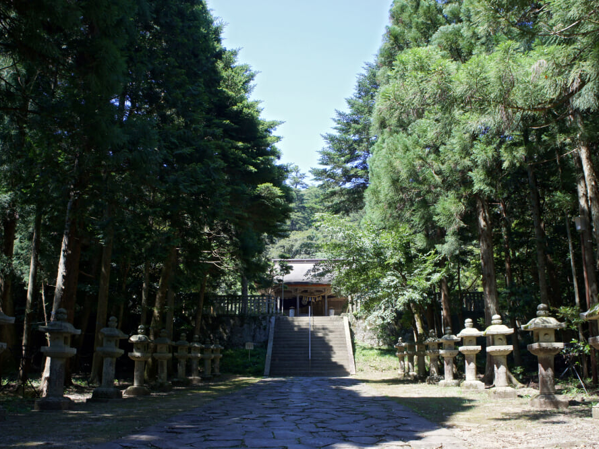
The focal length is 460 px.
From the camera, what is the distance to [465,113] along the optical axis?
27.6 feet

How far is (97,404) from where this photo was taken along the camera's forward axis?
724 cm

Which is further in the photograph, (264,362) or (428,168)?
(264,362)

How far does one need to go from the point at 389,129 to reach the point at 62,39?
31.8ft

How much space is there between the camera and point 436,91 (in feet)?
28.6

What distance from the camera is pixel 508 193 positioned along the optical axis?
1131cm

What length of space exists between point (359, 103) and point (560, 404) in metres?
19.3

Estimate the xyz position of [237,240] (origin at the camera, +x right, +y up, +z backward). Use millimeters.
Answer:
(-1707, -434, -12669)

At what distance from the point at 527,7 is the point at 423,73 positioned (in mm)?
2960

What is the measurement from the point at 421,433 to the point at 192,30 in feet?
34.1

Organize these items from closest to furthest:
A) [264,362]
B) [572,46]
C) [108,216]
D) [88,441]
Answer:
1. [88,441]
2. [572,46]
3. [108,216]
4. [264,362]

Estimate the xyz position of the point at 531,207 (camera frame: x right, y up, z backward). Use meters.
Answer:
(5.88, 0.44, -11.89)

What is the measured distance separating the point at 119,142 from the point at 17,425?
3794 millimetres

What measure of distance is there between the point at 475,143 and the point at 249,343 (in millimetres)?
12150

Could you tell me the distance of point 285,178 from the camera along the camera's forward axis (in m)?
18.0

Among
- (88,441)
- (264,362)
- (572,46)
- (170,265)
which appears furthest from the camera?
(264,362)

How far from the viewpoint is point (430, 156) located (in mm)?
11350

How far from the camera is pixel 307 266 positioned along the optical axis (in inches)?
1141

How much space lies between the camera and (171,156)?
986 cm

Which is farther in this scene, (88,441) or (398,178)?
(398,178)

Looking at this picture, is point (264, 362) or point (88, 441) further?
point (264, 362)

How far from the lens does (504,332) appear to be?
7.72 metres

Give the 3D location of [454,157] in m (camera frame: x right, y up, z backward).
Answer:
(3.38, 1.46, -10.16)
